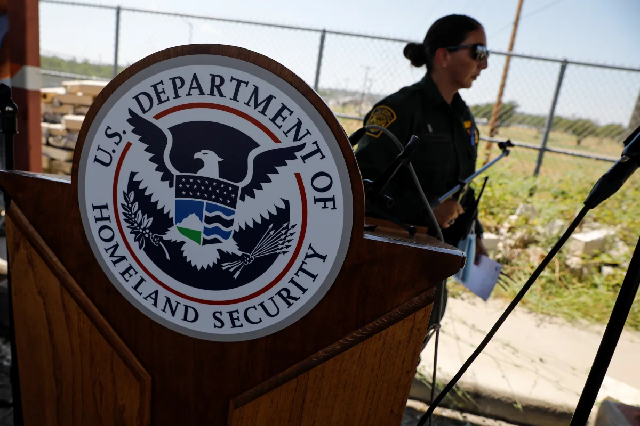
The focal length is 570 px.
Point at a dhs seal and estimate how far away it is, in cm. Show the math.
Position in the image: (214, 197)
Opposite edges: (140, 72), (291, 323)
Apparent size = √((291 - 140)² + (323 - 72)²) = 293 px
Real size ≈ 50.9 cm
Depth = focal length · real size / apparent size = 570 · 50.9 / 293 = 99.0 cm
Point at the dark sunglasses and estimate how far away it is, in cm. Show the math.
Position in the image: (474, 50)
Opposite edges: (445, 47), (488, 53)
Apparent size = √((488 - 445)² + (53 - 47)²) = 43 px
Real size ≈ 13.0 cm
Depth = focal length · real size / apparent size = 570 · 13.0 / 43 = 172.3 cm
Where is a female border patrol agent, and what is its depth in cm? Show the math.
Position in the image: (432, 127)
Opposite edges: (442, 311), (450, 15)
Apparent size = √((450 - 442)² + (311 - 15)²) = 296 px
Real size ≈ 88.6 cm
Depth = focal length · real size / apparent size = 570 · 88.6 / 296 = 170.6 cm
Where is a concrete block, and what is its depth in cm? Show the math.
Position in the image: (84, 87)
Opposite edges: (62, 85), (103, 87)
Apparent size = √((103 - 62)² + (87 - 85)²) = 41 px
Real size ≈ 30.6 cm
Depth = focal length · real size / apparent size = 570 · 30.6 / 41 = 425.4 cm
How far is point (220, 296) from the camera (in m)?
1.02
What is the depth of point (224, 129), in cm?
97.4
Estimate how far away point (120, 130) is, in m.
1.01
